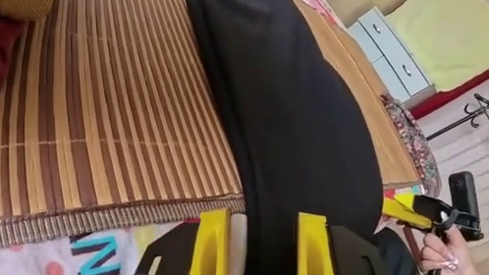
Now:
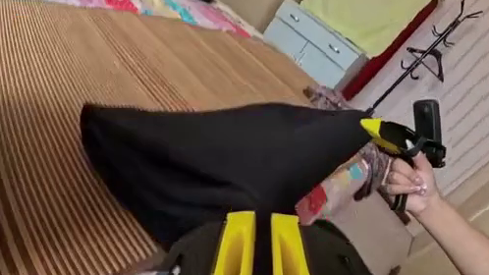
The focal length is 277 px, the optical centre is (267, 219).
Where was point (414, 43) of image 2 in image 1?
[483, 92]
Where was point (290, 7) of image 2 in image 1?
[375, 16]
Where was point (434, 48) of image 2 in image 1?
out of view
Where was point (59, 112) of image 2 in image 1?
out of view
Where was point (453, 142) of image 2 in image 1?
out of view
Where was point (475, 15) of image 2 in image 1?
out of view
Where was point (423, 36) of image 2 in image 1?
out of view
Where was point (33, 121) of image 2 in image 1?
out of view
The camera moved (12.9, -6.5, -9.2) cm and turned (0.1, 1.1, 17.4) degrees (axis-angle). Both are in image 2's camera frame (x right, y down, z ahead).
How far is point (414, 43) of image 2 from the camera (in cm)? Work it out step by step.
In image 1: (483, 92)
Lens distortion: too large to triangulate
Depth ≈ 190.4 cm
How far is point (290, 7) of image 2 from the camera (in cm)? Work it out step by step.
In image 1: (375, 16)
Lens distortion: too large to triangulate
Depth ≈ 191.8 cm
